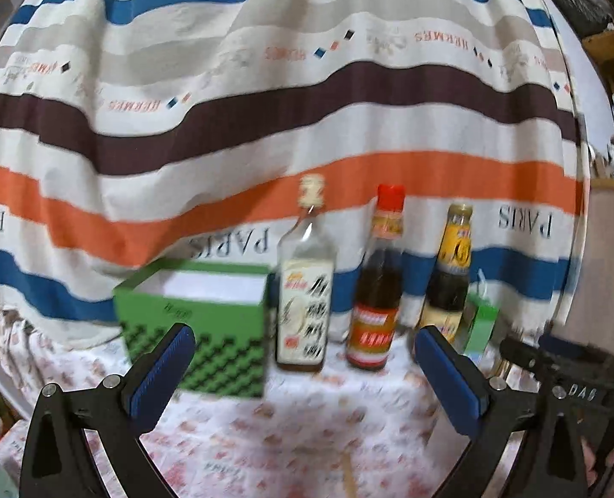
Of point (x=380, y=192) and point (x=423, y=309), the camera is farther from point (x=423, y=309).
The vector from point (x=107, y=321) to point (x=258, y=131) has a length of 0.362 metres.
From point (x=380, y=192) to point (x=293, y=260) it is 0.136 metres.
